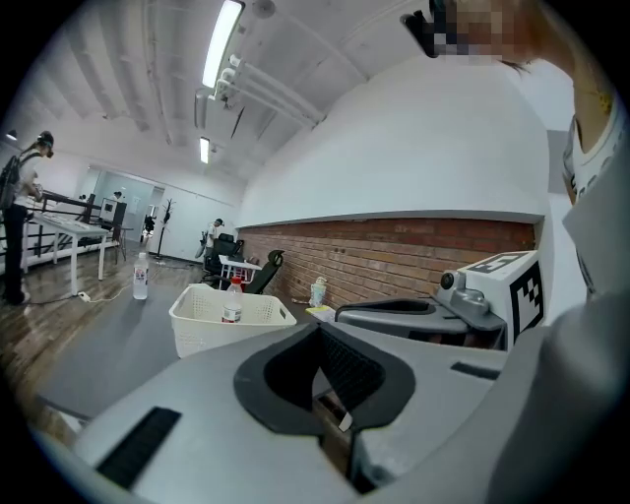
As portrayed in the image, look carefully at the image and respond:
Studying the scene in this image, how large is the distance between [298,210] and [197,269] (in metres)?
3.816

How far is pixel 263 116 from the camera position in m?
1.968

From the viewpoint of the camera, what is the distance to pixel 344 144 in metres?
1.126

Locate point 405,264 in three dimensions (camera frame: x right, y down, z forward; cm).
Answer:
(47.8, 7.6, 73.6)

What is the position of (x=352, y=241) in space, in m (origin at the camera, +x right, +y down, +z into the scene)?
(0.257, -0.061, 1.039)

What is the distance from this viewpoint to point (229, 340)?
1.104 feet

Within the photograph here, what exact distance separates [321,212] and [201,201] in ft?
15.282

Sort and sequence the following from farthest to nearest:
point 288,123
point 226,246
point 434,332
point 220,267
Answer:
point 226,246 > point 220,267 > point 288,123 > point 434,332

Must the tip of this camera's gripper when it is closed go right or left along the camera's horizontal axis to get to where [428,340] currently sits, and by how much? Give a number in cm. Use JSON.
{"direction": "right", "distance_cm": 7.4}

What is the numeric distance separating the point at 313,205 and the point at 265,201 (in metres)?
1.481

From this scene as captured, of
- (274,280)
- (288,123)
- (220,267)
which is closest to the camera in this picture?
(274,280)

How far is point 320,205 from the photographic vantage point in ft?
3.918

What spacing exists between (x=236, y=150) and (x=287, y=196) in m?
2.743

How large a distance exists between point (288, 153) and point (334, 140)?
3.947 feet

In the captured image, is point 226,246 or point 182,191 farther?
point 182,191

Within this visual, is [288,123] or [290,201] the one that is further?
[288,123]

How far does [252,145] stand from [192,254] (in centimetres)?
361.7

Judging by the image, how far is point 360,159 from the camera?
0.949 metres

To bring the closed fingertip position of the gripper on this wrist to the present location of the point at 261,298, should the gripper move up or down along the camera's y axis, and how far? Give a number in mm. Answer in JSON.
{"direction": "down", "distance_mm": 157}

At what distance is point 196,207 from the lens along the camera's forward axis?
375.9cm

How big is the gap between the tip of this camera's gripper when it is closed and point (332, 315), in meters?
0.885

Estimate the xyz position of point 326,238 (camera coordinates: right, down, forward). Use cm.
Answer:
(8.1, -9.9, 125.8)

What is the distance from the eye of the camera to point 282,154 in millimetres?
2419

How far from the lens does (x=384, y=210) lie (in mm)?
750

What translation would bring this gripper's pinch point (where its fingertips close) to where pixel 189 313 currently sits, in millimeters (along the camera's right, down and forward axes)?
(-465, 174, 305)

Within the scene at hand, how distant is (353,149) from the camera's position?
3.344ft
